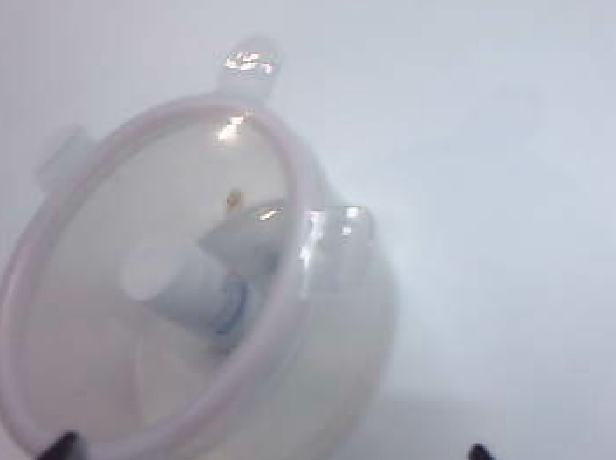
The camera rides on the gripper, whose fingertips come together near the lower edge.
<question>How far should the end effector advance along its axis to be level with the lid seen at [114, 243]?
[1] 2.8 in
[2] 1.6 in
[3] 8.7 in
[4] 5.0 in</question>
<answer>[3] 8.7 in</answer>
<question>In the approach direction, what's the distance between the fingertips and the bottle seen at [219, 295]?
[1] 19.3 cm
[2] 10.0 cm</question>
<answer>[1] 19.3 cm</answer>
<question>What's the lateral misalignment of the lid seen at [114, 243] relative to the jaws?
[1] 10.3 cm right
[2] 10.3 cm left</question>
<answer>[2] 10.3 cm left</answer>
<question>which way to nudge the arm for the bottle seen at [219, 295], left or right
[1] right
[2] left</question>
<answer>[2] left</answer>
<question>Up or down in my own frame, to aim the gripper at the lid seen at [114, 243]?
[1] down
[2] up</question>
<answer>[1] down</answer>
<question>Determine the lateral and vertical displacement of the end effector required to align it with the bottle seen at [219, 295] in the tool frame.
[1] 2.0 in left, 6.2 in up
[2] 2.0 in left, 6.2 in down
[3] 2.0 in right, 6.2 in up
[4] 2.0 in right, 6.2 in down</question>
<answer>[2] 2.0 in left, 6.2 in down</answer>
